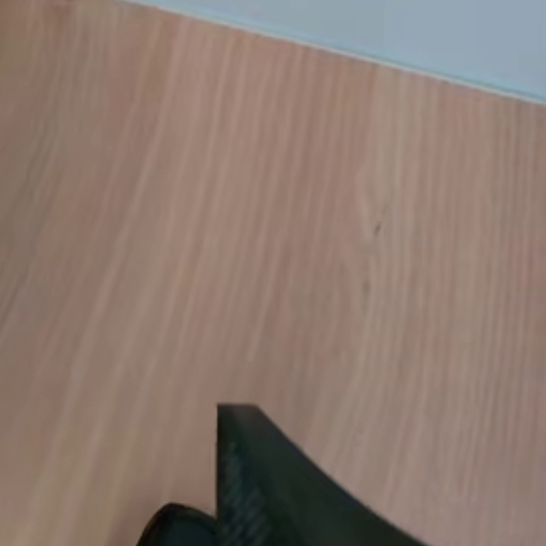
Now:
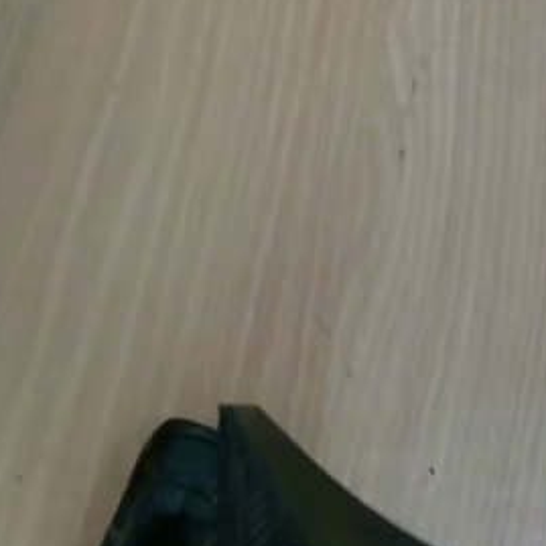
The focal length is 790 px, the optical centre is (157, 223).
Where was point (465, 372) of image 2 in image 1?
[416, 472]
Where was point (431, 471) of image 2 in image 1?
out of view
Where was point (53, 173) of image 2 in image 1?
[76, 288]
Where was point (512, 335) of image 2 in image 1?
[455, 442]
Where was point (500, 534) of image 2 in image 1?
out of view
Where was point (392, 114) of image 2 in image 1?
[359, 251]
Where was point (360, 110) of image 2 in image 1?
[333, 246]
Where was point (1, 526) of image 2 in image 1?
out of view
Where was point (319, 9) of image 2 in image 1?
[301, 160]
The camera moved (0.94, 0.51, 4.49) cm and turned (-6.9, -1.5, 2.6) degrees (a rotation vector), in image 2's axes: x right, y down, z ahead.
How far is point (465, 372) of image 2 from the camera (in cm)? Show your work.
Same point in image 1: (416, 472)
Lens distortion: small
With the camera's turn undone = (416, 472) rotated by (6.9, 1.5, -2.6) degrees = (440, 360)
Parallax in x = 440 - 465 = -25 px
Pixels from centre = 440 - 157 = 283 px
Depth = (focal length × move right - pixels from centre × move ahead) / parallax = (790 × 0.94 - 283 × 4.49) / (-25) = (742.6 - 1270.67) / (-25) = -528.07 / (-25) = 21.1 cm
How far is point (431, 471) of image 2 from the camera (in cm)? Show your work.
Same point in image 1: out of view, so can't triangulate
Estimated depth ≈ 20.0 cm
